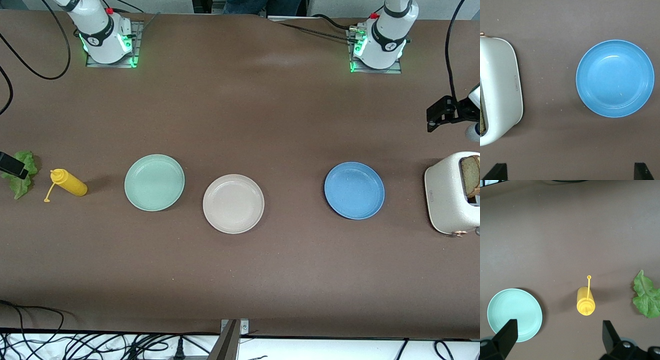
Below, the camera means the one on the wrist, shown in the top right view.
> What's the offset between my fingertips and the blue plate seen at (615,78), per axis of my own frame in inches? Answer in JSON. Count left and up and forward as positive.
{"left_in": -3.5, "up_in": 1.8, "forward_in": 15.8}
